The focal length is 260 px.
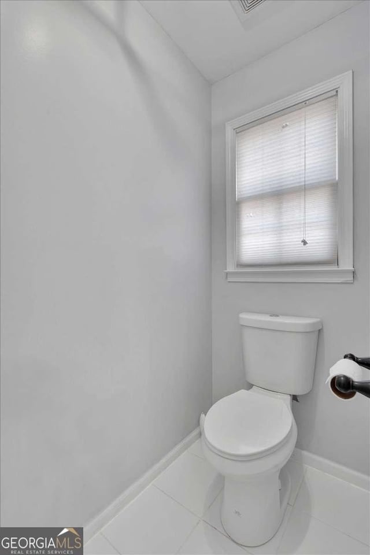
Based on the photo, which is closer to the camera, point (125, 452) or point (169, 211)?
point (125, 452)

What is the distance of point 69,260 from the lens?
1.01 m

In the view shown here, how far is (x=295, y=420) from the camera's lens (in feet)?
5.02

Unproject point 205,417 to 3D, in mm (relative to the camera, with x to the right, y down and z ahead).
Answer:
(94, 639, 1193)

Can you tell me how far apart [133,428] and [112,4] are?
1962 mm

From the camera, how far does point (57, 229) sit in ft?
3.18

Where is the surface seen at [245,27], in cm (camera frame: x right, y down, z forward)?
(33, -138, 144)

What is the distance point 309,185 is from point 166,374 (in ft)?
4.42

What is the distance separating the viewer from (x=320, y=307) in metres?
1.44

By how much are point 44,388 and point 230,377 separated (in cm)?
121

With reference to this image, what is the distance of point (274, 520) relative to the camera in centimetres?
111

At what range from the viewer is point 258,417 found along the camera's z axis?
1180 mm

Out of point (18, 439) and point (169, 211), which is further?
point (169, 211)

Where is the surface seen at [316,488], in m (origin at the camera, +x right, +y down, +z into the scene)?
(0.67, 1.07, 1.33)

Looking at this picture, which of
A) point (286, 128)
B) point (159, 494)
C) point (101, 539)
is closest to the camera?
point (101, 539)

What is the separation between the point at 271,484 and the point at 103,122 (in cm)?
169

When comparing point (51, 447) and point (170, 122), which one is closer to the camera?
point (51, 447)

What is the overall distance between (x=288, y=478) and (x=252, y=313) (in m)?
0.89

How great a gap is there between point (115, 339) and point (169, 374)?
18.3 inches

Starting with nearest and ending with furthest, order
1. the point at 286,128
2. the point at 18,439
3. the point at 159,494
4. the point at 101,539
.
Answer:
the point at 18,439 → the point at 101,539 → the point at 159,494 → the point at 286,128

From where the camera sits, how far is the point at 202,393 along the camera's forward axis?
1777mm

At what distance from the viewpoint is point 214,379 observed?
6.13 feet

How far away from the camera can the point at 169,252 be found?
1488 millimetres
